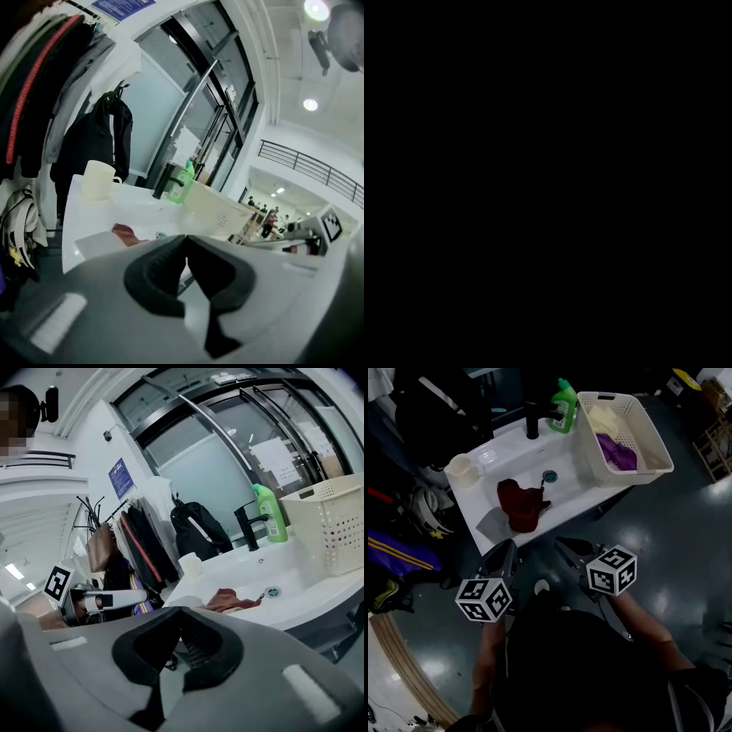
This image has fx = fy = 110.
measured depth of the red towel at (227, 599) (inches) ... 14.3
real distance the point at (125, 549) to the point at (168, 483) (inches) ... 24.8
viewer distance to the point at (154, 511) (inches) ... 29.9
the point at (272, 584) distance from viewpoint (inches) ... 12.7
3D dist the point at (228, 531) to the red towel at (227, 599) (inches) ... 39.5
the point at (125, 549) farther than the point at (234, 573) by (inches) ... 16.1
the point at (168, 483) z distance from camera (inches) ... 30.6
depth to the point at (228, 531) (inches) ... 47.2
